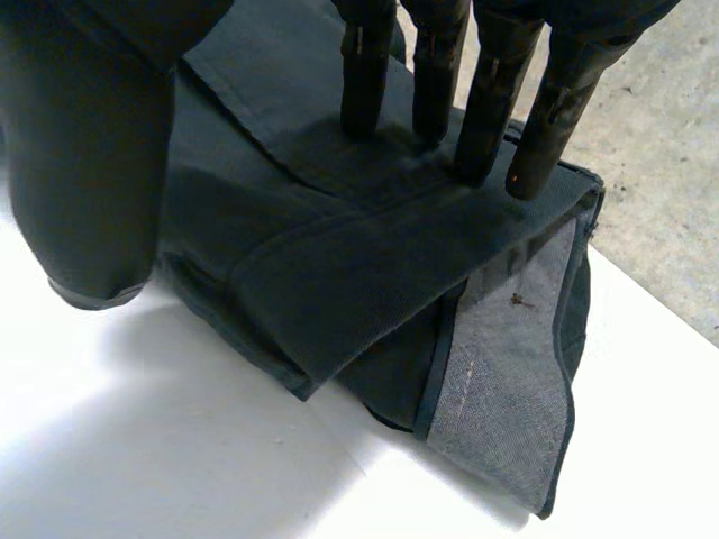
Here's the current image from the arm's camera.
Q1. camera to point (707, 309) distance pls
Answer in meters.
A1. 0.521m

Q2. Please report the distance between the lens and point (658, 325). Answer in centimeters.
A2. 44.8cm

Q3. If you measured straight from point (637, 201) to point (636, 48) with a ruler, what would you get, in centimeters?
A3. 17.9cm

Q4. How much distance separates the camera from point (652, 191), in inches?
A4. 20.9in

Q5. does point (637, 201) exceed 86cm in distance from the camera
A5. no

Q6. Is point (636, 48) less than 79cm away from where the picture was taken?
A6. yes

